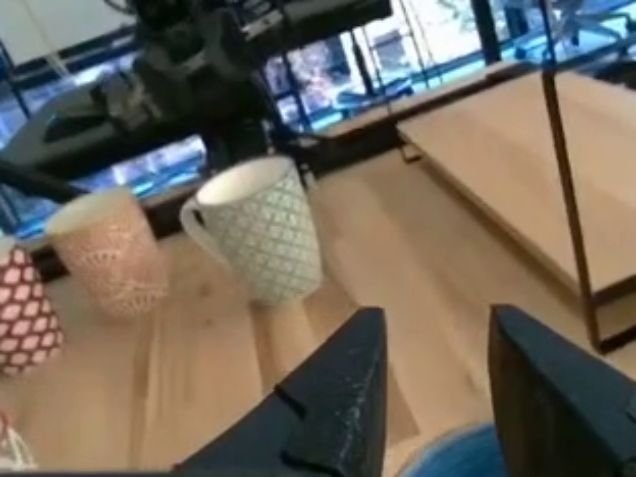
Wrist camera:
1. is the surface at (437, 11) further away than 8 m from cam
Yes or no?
no
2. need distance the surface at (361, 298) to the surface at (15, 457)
roughly 0.273 m
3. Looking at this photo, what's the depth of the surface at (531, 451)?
roughly 0.083 m
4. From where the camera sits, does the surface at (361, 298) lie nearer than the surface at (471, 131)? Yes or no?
yes
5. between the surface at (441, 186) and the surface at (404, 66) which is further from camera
the surface at (404, 66)
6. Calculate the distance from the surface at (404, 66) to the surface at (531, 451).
roughly 3.600 m
